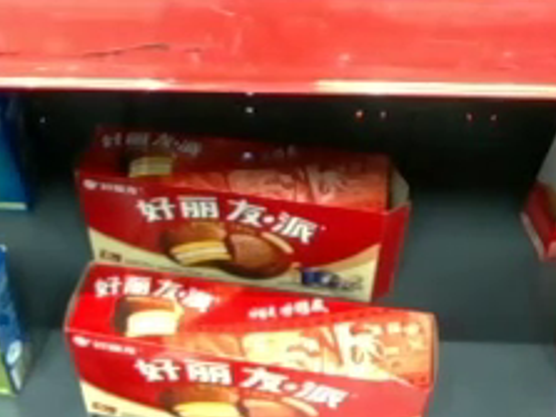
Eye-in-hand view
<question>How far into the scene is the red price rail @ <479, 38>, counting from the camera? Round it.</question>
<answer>11 in.</answer>
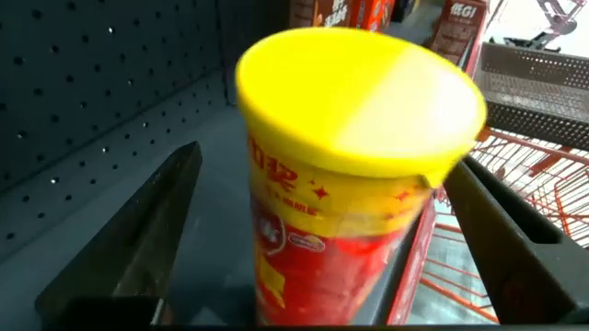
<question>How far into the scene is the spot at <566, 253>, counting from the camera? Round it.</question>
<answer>3 in.</answer>
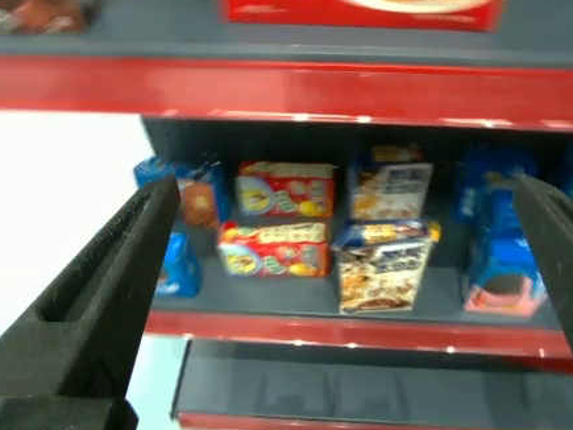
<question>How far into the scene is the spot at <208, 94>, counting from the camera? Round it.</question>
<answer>10 in.</answer>
